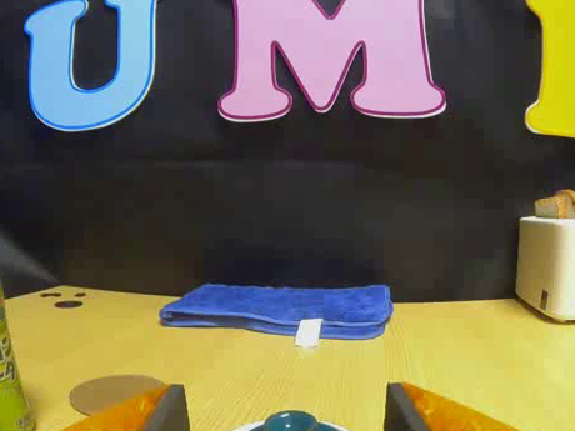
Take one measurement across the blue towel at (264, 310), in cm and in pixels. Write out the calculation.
Actual span ≈ 36.0 cm
Edges: (161, 310), (391, 312)
Span in the image = √((391 - 161)² + (312 - 310)²) = 230 px
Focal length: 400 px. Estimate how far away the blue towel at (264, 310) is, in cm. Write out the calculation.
Depth = focal length · actual span / span in the image = 400 · 36.0 / 230 = 62.6 cm
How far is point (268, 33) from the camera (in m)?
0.591
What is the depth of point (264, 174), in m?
0.670
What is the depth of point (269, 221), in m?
0.695
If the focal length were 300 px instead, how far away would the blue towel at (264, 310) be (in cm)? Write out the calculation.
Depth = focal length · actual span / span in the image = 300 · 36.0 / 230 = 47.0 cm
